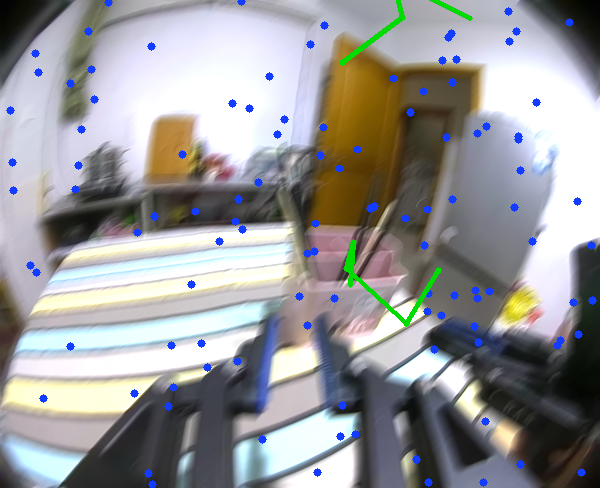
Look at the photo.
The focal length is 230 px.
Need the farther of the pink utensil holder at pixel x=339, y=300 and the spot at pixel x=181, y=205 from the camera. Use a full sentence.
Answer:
Of the pink utensil holder at pixel x=339, y=300 and the spot at pixel x=181, y=205, the more distant from the viewpoint is the spot at pixel x=181, y=205.
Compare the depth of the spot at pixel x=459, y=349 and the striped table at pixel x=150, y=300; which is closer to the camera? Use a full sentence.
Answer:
Comparing the spot at pixel x=459, y=349 and the striped table at pixel x=150, y=300, the smaller distance from the camera belongs to the spot at pixel x=459, y=349.
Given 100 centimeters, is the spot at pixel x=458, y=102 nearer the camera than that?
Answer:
No
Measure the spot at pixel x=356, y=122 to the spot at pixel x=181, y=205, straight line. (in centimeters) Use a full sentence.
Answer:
The estimated distance from the spot at pixel x=181, y=205 to the spot at pixel x=356, y=122 is 144.6 centimeters.
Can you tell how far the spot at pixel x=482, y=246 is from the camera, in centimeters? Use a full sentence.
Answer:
The spot at pixel x=482, y=246 appears at a camera distance of 83.8 centimeters.
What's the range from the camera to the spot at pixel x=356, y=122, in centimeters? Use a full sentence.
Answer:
From the lens, the spot at pixel x=356, y=122 is about 151.4 centimeters away.
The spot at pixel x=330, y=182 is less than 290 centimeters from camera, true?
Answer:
Yes
